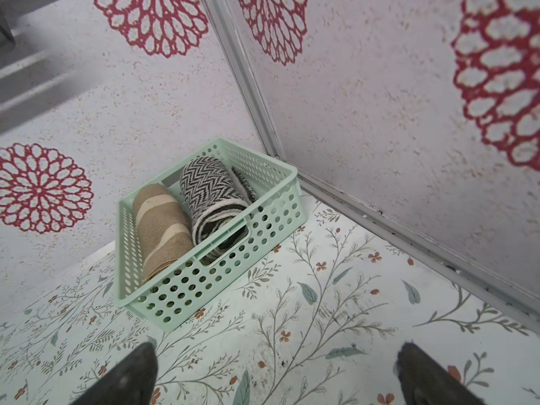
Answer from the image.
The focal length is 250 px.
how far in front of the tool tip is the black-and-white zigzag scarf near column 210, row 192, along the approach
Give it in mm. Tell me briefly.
Roughly 301 mm.
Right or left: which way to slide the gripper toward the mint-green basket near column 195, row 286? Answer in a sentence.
For the mint-green basket near column 195, row 286, it's left.
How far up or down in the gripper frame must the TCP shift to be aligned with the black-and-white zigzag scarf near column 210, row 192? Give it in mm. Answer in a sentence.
It's 51 mm down in the gripper's frame.
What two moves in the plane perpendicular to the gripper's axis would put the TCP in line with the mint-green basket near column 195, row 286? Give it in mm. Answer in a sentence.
Move the gripper 105 mm left and 119 mm down.
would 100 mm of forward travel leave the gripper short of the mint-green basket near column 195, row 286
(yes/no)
yes
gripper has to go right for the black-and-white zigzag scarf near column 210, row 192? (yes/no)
no
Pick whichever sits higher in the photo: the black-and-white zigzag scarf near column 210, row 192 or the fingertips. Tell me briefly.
In the photo, the black-and-white zigzag scarf near column 210, row 192 appears higher than the fingertips.
